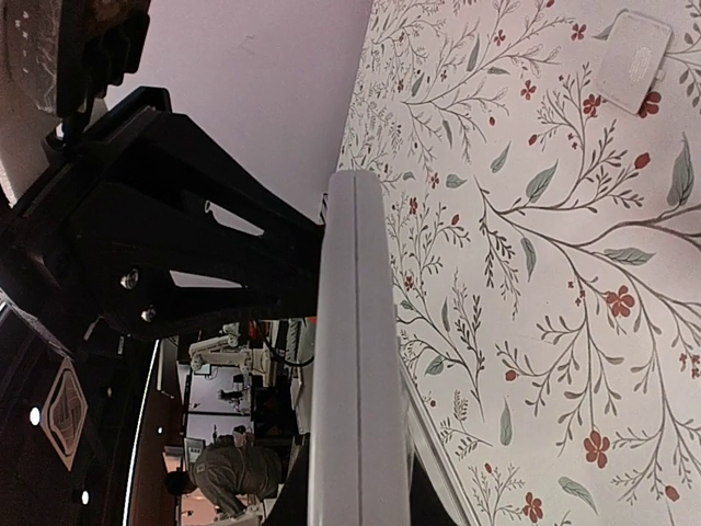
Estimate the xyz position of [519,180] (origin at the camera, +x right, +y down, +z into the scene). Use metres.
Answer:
(0.107, -0.052, 0.220)

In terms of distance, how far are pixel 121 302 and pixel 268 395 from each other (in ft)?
13.32

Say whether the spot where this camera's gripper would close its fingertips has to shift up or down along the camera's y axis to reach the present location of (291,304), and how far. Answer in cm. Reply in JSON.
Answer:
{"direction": "up", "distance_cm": 3.9}

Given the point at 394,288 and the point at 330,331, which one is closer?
the point at 330,331

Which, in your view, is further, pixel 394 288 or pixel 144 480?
pixel 144 480

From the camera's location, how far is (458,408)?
0.27 metres

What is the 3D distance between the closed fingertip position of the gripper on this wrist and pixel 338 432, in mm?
43

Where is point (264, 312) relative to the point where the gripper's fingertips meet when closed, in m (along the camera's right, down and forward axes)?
(-0.031, -0.035, 0.030)

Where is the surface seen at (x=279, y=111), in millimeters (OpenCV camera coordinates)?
(-137, -283, 659)

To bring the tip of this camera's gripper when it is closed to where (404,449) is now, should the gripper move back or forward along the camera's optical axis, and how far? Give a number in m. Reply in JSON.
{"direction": "back", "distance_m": 0.036}

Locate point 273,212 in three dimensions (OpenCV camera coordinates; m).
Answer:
(-0.025, -0.016, 0.116)

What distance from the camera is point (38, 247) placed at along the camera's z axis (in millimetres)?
75

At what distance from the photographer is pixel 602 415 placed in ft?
0.47

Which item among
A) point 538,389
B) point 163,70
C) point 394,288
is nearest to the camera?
point 538,389

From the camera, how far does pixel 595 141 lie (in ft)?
0.53

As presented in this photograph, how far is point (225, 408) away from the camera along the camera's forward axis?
367.4 cm

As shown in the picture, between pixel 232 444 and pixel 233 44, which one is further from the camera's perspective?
pixel 232 444

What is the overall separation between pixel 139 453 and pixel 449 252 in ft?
16.80

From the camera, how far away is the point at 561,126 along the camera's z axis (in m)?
0.18

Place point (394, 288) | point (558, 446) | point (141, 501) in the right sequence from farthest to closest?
1. point (141, 501)
2. point (394, 288)
3. point (558, 446)

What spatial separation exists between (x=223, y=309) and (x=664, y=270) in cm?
17.8

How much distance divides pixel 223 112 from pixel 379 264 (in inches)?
26.30

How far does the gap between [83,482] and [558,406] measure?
187.26 inches

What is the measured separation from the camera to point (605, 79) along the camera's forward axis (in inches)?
5.85

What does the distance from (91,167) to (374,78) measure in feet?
1.65

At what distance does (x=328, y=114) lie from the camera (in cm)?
68.0

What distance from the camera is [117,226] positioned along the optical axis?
8.8cm
